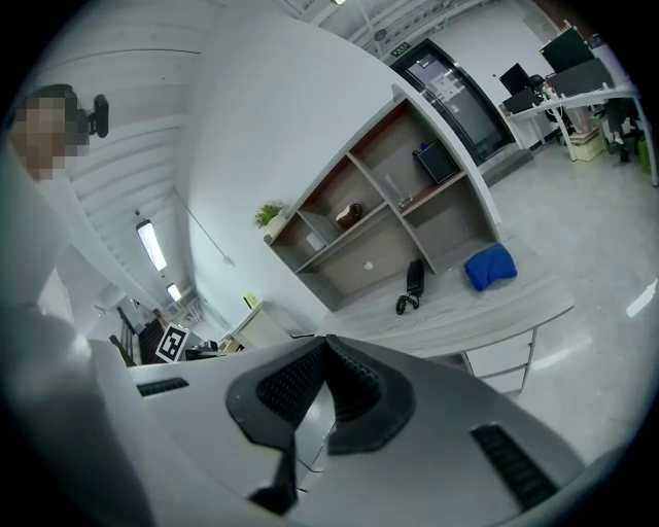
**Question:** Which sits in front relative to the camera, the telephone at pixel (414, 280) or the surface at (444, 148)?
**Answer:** the surface at (444, 148)

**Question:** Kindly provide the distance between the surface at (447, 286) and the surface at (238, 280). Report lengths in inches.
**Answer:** approx 77.5 in

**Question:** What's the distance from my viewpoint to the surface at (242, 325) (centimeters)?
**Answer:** 118.8 cm from the camera.

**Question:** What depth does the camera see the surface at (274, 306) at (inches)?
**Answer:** The surface at (274, 306) sits about 63.5 in away.

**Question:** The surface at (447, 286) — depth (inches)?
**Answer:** Close to 17.5 in.

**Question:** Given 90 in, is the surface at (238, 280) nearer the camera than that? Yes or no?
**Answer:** Yes

